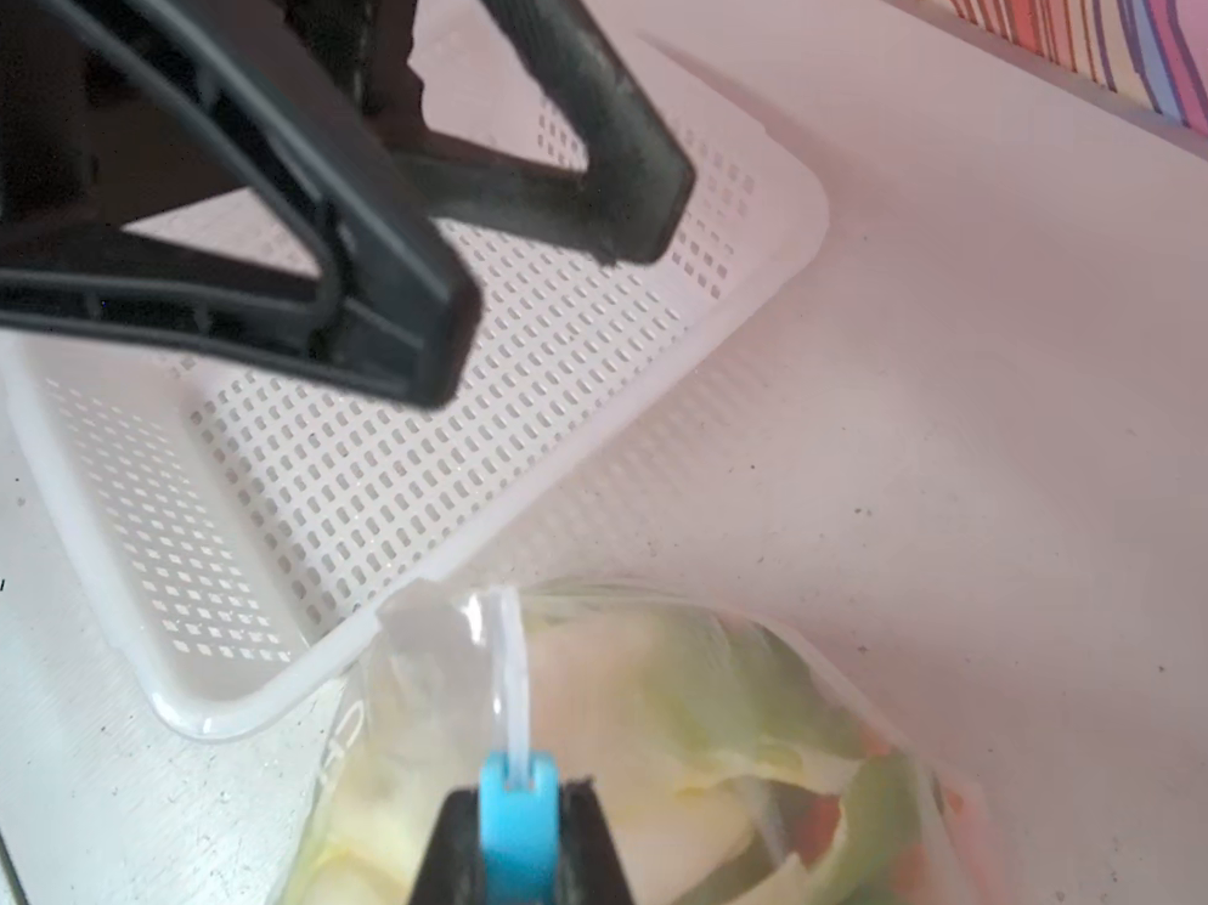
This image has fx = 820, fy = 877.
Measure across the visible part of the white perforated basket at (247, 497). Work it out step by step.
Physical size ≈ 35.3 cm
Opposite edges: (72, 558), (826, 210)
Size in the image = √((826 − 72)² + (558 − 210)²) = 830 px
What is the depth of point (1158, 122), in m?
0.514
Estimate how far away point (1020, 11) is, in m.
0.552
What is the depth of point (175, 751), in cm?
39.7
